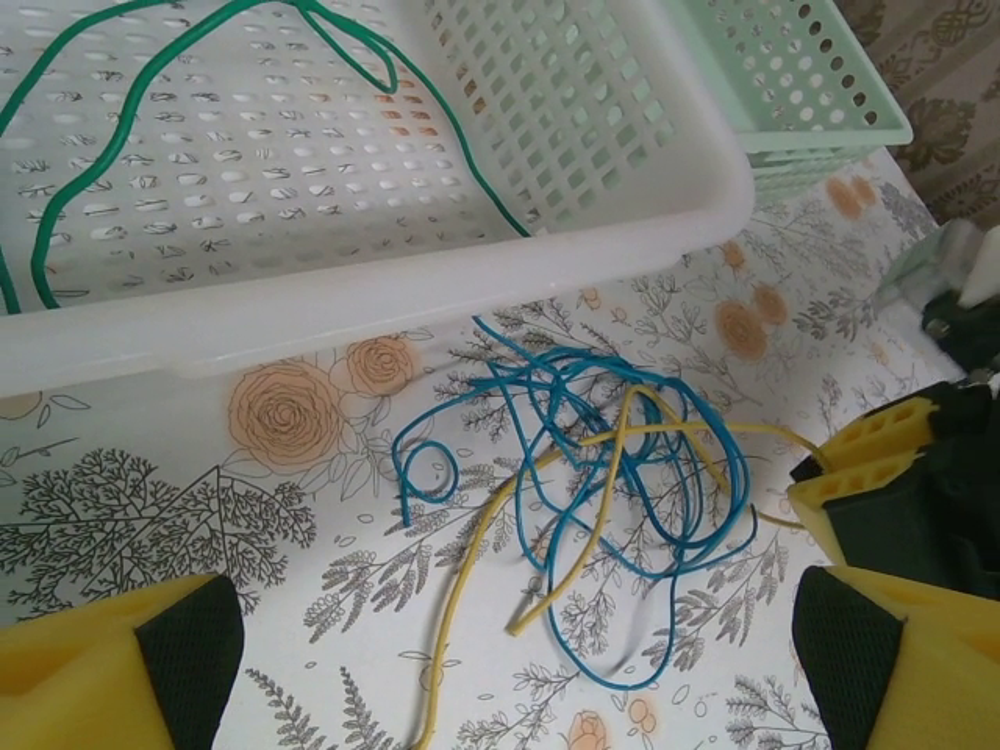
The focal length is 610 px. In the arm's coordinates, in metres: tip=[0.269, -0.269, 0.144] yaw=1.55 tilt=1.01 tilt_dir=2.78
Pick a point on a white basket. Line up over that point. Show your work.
White basket: at (275, 214)
Spot straight below the gripper: (330, 645)
Offset right in the image ≈ -0.042 m
Offset up in the image ≈ 0.153 m
Image right, in the arm's axes = (cos(yaw), sin(yaw)) = (cos(1.55), sin(1.55)) = (0.021, 1.000)
Image up, in the arm's axes = (-sin(yaw), cos(yaw)) = (-1.000, 0.021)
Move = offset right × image right + offset up × image up = -0.042 × (0.021, 1.000) + 0.153 × (-1.000, 0.021) = (-0.154, -0.039) m
New position = tip + move = (0.269, -0.269) + (-0.154, -0.039) = (0.115, -0.308) m
Length of the move = √((-0.154)² + (-0.039)²) = 0.159 m
Lined up before moving (within 0.02 m)? 0.159 ≥ 0.02, so no
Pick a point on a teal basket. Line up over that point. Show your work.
Teal basket: at (803, 97)
Spot straight below the gripper: (330, 645)
Offset right in the image ≈ 0.272 m
Offset up in the image ≈ 0.349 m
Image right, in the arm's axes = (cos(yaw), sin(yaw)) = (cos(1.55), sin(1.55)) = (0.021, 1.000)
Image up, in the arm's axes = (-sin(yaw), cos(yaw)) = (-1.000, 0.021)
Move = offset right × image right + offset up × image up = 0.272 × (0.021, 1.000) + 0.349 × (-1.000, 0.021) = (-0.343, 0.279) m
New position = tip + move = (0.269, -0.269) + (-0.343, 0.279) = (-0.074, 0.010) m
Length of the move = √((-0.343)² + 0.279²) = 0.442 m
Lined up before moving (within 0.02 m)? 0.442 ≥ 0.02, so no
